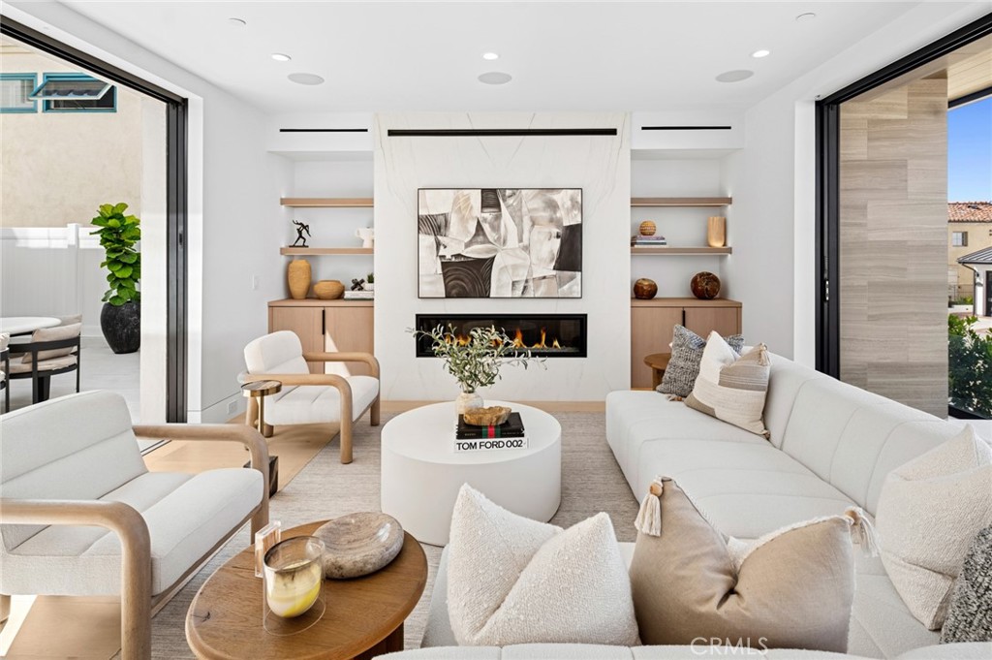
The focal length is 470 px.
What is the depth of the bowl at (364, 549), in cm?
139.7
